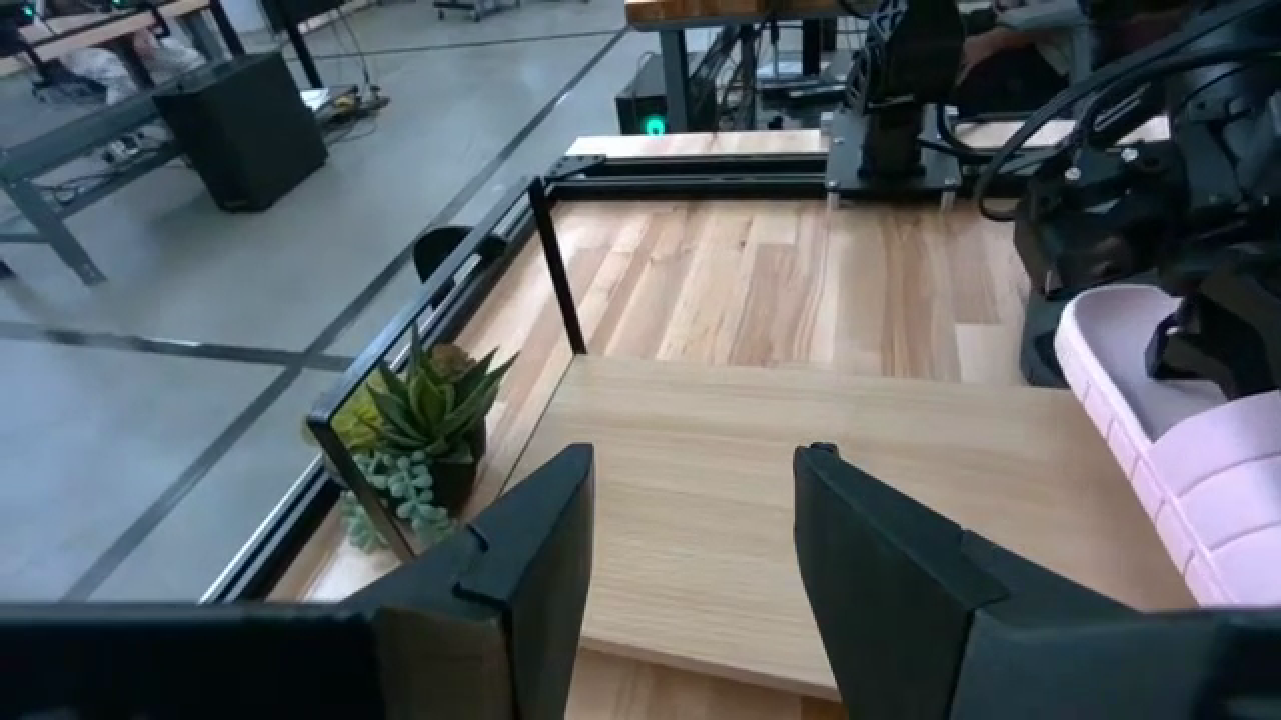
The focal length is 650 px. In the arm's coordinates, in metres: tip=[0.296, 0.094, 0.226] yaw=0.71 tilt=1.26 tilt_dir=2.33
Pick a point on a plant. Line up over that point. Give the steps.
Plant: at (433, 407)
Where the gripper would land: below the image
Gap right in the image ≈ -0.156 m
Gap up in the image ≈ 0.200 m
Image right, in the arm's axes = (cos(yaw), sin(yaw)) = (cos(0.71), sin(0.71)) = (0.758, 0.652)
Image up, in the arm's axes = (-sin(yaw), cos(yaw)) = (-0.652, 0.758)
Move = gap right × image right + gap up × image up = -0.156 × (0.758, 0.652) + 0.200 × (-0.652, 0.758) = (-0.249, 0.050) m
New position = tip + move = (0.296, 0.094) + (-0.249, 0.050) = (0.047, 0.144) m
Length of the move = √((-0.249)² + 0.050²) = 0.254 m
Lined up to begin with (within 0.02 m)? 0.254 ≥ 0.02, so no
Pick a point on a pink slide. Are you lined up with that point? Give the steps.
Pink slide: at (1193, 443)
Where the gripper would land: below the image
Gap right in the image ≈ 0.188 m
Gap up in the image ≈ 0.107 m
Image right, in the arm's axes = (cos(yaw), sin(yaw)) = (cos(0.71), sin(0.71)) = (0.758, 0.652)
Image up, in the arm's axes = (-sin(yaw), cos(yaw)) = (-0.652, 0.758)
Move = gap right × image right + gap up × image up = 0.188 × (0.758, 0.652) + 0.107 × (-0.652, 0.758) = (0.073, 0.204) m
New position = tip + move = (0.296, 0.094) + (0.073, 0.204) = (0.369, 0.298) m
Length of the move = √(0.073² + 0.204²) = 0.217 m
Lined up (within 0.02 m)? 0.217 ≥ 0.02, so no
